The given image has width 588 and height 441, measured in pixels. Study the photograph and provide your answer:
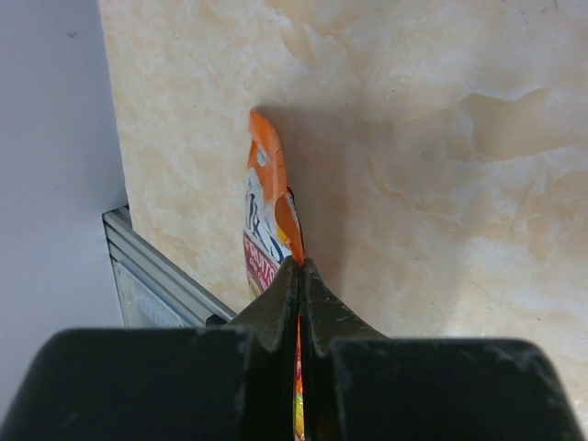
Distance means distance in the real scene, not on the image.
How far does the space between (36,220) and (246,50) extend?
330 millimetres

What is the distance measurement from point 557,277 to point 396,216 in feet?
0.26

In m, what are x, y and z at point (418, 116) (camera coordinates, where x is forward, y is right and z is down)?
(0.169, 0.057, -0.050)

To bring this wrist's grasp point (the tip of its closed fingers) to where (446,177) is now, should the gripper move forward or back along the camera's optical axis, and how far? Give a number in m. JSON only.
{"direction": "forward", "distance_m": 0.022}

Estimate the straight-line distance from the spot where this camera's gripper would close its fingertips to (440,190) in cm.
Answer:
8.1

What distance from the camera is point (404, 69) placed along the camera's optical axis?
165 millimetres

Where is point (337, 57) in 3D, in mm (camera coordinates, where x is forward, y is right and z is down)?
(183, 20, -84)

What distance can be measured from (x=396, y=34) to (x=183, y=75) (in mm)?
166

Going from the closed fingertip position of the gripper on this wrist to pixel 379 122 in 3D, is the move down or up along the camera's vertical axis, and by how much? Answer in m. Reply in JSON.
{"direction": "up", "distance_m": 0.069}

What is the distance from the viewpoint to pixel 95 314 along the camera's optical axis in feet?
1.71

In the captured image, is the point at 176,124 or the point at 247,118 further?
the point at 176,124

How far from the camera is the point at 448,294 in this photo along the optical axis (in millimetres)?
195

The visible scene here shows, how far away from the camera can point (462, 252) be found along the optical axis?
181mm

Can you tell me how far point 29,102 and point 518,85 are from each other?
0.40m

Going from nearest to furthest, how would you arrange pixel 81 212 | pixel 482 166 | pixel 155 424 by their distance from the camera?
pixel 155 424, pixel 482 166, pixel 81 212

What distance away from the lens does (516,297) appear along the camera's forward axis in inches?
6.77

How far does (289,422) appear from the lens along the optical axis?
0.07 metres

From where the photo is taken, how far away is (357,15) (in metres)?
0.17

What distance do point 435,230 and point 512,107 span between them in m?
0.07

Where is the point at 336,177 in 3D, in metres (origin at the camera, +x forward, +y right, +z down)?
(0.212, 0.022, -0.026)

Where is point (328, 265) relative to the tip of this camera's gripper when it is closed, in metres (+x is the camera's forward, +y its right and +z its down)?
(0.094, 0.019, 0.011)

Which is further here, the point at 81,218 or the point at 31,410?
the point at 81,218

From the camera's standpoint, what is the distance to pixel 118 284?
519 mm

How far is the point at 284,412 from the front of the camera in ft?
0.21

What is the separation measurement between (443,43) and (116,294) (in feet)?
1.78

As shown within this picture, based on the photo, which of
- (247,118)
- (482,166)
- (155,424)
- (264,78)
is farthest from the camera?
(247,118)

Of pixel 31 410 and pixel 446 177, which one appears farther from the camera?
pixel 446 177
